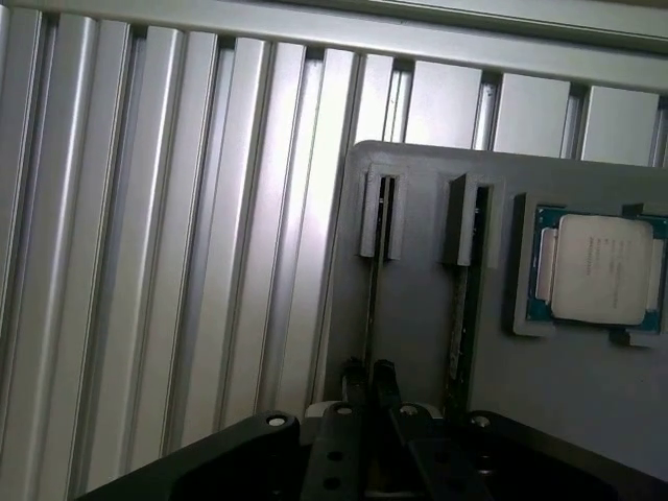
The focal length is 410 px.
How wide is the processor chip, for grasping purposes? 4.1 cm.
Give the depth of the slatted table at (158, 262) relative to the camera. 18.6 cm.
